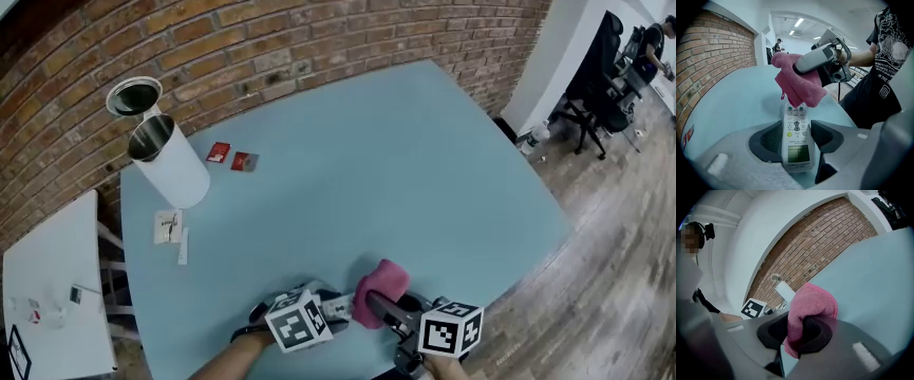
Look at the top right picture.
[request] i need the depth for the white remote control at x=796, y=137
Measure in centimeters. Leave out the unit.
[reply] 7.7
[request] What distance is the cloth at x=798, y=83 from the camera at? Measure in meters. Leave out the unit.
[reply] 0.076
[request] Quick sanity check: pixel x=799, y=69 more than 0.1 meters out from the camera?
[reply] no
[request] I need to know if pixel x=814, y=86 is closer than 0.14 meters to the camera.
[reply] yes
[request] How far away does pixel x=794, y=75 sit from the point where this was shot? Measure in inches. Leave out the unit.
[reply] 3.0
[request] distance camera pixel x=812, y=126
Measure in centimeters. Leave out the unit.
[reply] 8.1
